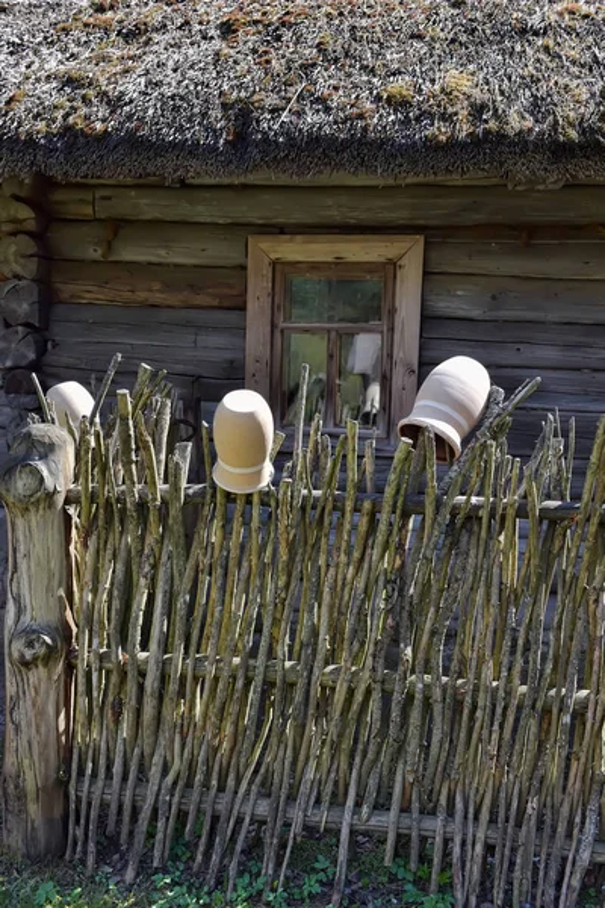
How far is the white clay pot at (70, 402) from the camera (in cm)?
333.0
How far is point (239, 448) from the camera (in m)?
2.684
